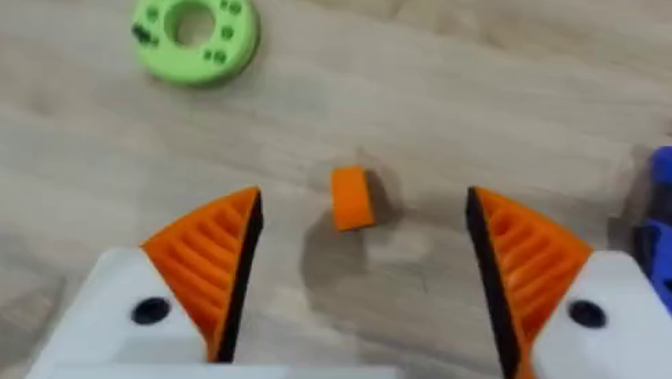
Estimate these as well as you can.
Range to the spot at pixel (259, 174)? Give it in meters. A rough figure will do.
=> 0.37 m
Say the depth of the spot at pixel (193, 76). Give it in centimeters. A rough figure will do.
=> 36 cm
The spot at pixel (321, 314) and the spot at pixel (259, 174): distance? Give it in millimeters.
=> 109 mm
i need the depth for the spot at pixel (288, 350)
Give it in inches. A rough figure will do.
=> 14 in
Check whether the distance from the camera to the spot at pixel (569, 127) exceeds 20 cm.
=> yes
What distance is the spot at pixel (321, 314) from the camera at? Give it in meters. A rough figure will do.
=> 0.36 m
